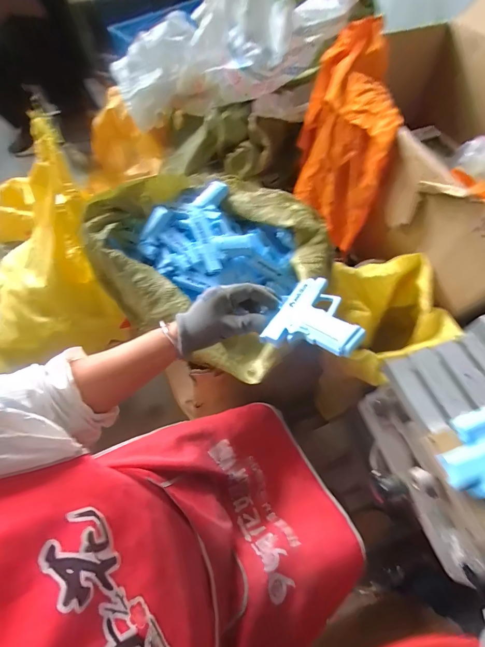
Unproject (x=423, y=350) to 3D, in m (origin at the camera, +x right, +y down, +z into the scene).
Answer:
(0.209, 0.031, 0.361)

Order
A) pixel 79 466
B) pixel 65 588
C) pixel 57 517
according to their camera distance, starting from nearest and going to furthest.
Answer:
pixel 65 588 → pixel 57 517 → pixel 79 466

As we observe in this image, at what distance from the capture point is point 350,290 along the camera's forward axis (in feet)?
2.484

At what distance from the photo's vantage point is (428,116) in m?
0.940

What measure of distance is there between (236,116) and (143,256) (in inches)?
25.99

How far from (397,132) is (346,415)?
80.0 centimetres

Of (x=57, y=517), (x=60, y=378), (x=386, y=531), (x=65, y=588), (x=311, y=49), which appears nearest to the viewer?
(x=65, y=588)

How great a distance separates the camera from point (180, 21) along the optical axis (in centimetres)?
95.5

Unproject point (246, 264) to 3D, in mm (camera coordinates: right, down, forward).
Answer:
(9, -119, 628)

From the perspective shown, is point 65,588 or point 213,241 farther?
point 213,241

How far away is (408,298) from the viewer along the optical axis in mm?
775

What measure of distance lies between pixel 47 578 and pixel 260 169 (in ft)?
3.639

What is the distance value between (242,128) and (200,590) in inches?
45.01

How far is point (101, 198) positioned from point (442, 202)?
686 mm

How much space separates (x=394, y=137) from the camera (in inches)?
25.63

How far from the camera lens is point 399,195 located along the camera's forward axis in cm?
70.0

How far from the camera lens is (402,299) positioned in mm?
781

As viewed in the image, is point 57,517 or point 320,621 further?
point 320,621

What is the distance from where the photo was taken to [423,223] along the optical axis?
69.3 centimetres

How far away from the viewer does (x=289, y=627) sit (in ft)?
1.465

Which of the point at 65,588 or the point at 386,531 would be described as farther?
the point at 386,531

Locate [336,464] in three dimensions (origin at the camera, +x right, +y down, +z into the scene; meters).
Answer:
(0.318, 0.477, 1.055)

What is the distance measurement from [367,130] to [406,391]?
62.4 cm
